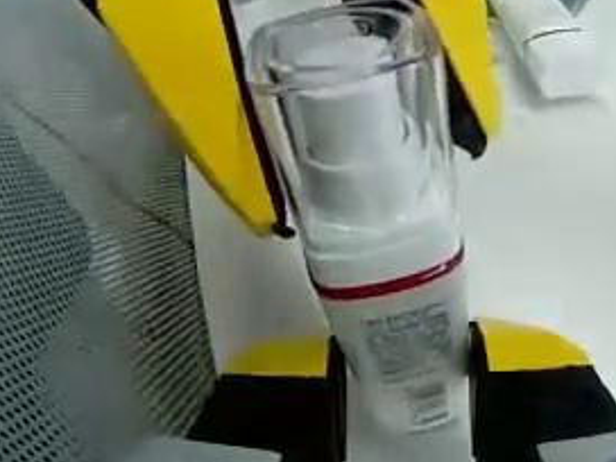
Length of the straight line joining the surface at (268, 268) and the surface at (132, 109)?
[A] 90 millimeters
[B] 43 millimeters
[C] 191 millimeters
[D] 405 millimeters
C
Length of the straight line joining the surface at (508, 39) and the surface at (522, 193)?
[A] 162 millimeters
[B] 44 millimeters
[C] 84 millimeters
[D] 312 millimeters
A
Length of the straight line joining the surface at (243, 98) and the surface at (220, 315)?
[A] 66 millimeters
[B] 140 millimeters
B
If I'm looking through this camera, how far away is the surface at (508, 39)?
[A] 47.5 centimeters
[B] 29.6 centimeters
B
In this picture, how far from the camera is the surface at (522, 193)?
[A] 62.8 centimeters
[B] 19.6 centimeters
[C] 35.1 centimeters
B
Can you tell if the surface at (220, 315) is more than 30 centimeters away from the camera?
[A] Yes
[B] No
B
